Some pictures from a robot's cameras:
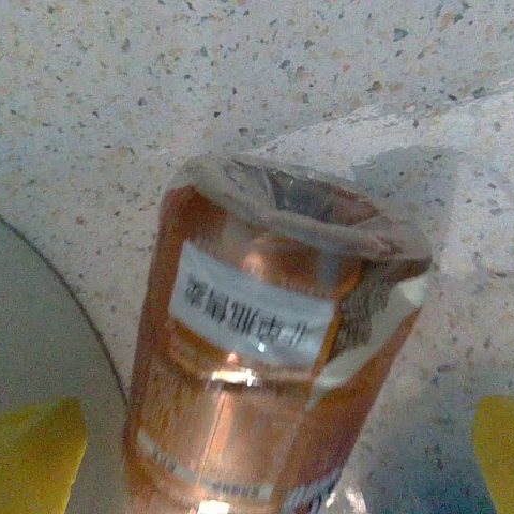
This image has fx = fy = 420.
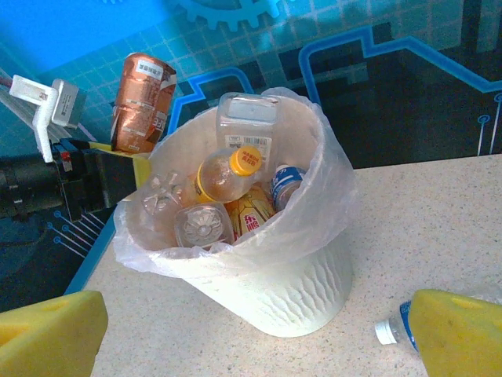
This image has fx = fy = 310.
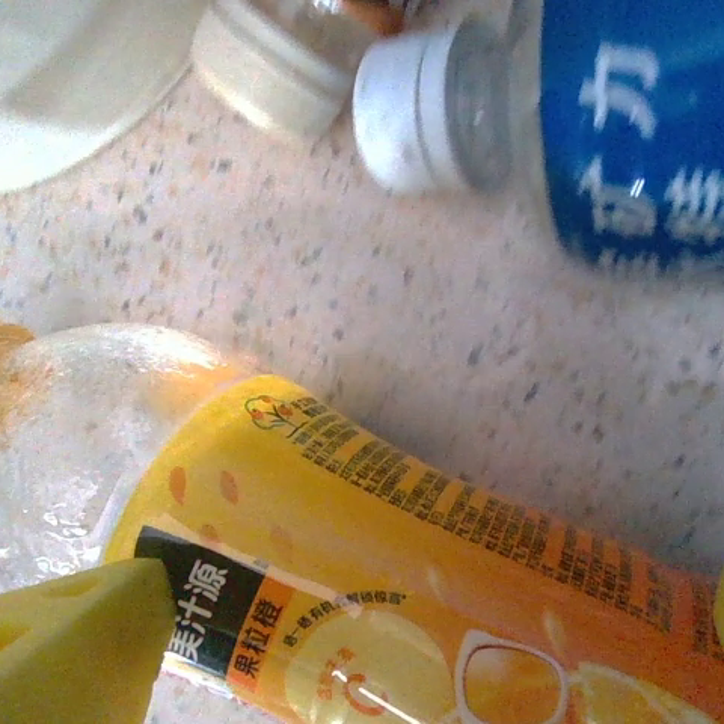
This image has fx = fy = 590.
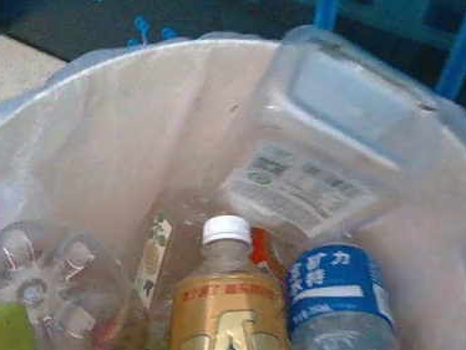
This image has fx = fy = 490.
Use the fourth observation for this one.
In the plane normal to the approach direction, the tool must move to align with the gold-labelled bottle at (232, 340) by 1 inch left and 5 inches down.
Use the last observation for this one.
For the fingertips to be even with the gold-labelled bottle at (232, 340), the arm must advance 4 inches.
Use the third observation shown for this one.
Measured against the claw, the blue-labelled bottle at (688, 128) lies right.
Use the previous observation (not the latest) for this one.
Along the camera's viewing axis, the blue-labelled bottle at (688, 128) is 3 inches out.
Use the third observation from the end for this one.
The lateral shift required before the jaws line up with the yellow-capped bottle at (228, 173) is 1 inch left.
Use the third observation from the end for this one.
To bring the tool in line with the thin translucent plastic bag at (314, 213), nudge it right.
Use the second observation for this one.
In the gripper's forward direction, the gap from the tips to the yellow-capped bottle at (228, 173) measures 10 inches.
